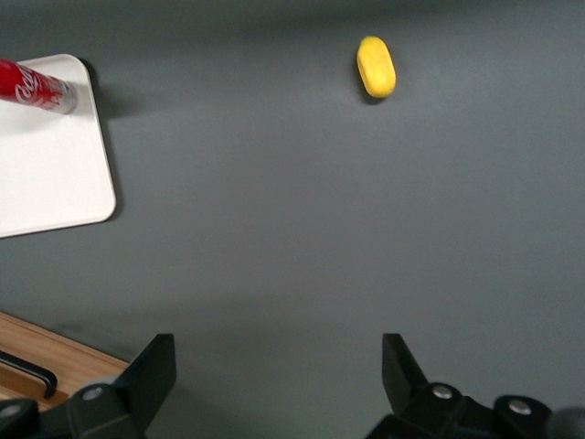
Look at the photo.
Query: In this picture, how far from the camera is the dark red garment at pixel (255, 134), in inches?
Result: I can't tell, because I don't see any dark red garment.
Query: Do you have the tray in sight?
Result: Yes.
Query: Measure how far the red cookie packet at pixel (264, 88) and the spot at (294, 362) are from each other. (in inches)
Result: No red cookie packet in view, so I can't say.
